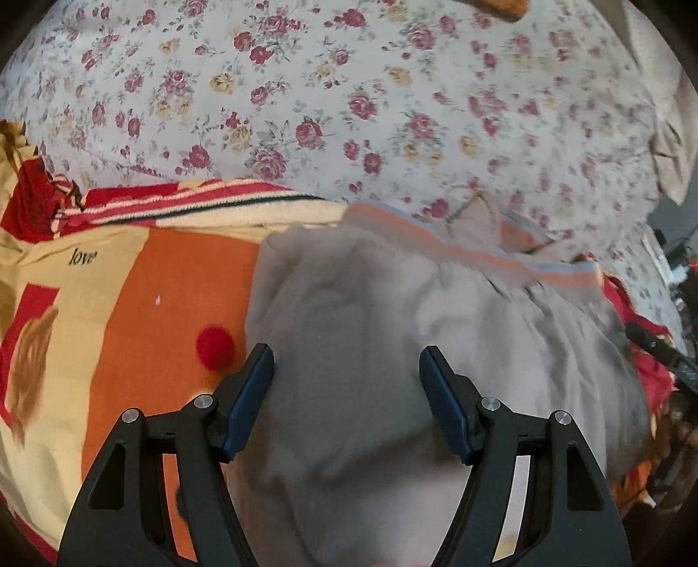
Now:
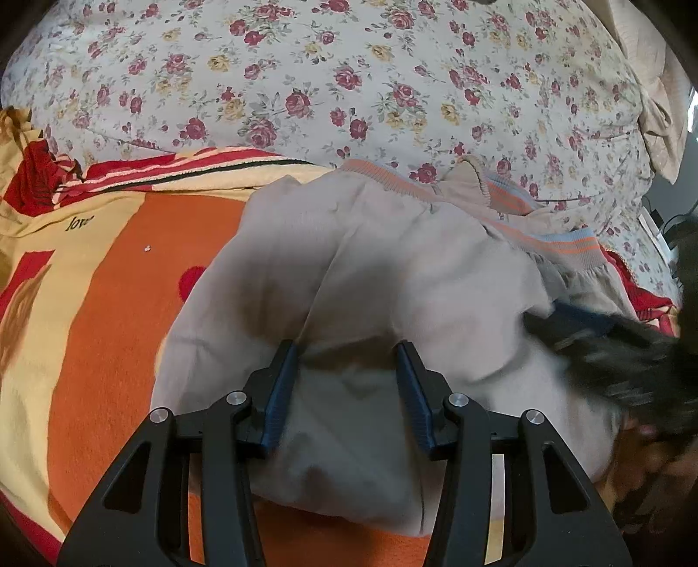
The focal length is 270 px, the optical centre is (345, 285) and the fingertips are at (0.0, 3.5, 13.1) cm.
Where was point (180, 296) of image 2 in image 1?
[201, 361]
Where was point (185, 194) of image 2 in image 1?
[192, 232]
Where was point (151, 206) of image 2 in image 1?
[157, 244]
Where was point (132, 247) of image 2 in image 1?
[142, 293]
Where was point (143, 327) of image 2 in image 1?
[167, 391]
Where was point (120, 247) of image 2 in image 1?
[130, 293]
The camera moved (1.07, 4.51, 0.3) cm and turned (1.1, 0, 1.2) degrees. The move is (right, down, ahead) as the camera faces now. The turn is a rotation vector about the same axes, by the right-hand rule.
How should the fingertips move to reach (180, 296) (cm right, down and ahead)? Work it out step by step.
Match in image 1: (201, 361)
Lens distortion: too large to triangulate
Estimated depth ≈ 14.7 cm
Right of the camera ≈ -10.4 cm
Down from the camera ≈ 0.7 cm
From the fingertips = (right, down, depth) − fingertips = (-10.4, 0.7, 14.7) − (0.0, 3.5, 13.1) = (-10.4, -2.8, 1.6) cm
Would the fingertips close on that exact spot? no
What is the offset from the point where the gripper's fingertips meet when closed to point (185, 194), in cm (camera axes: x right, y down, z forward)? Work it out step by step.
Match in image 1: (192, 232)
Lens distortion: too large to triangulate
Estimated depth ≈ 21.6 cm
Right of the camera ≈ -15.4 cm
Down from the camera ≈ -8.8 cm
From the fingertips = (right, down, depth) − fingertips = (-15.4, -8.8, 21.6) − (0.0, 3.5, 13.1) = (-15.4, -12.3, 8.5) cm
Would the fingertips close on that exact spot? no
